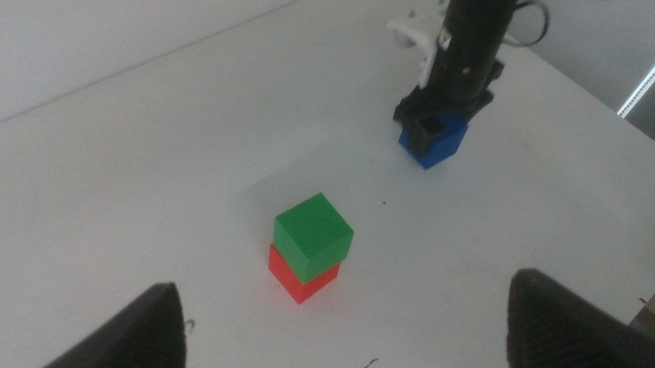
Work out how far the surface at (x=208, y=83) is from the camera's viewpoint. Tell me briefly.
The surface at (x=208, y=83) sits about 706 millimetres away.
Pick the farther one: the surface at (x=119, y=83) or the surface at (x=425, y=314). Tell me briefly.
The surface at (x=119, y=83) lies farther out.
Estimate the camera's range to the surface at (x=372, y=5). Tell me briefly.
858 millimetres.
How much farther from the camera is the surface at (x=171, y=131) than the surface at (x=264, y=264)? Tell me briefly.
94 millimetres farther.
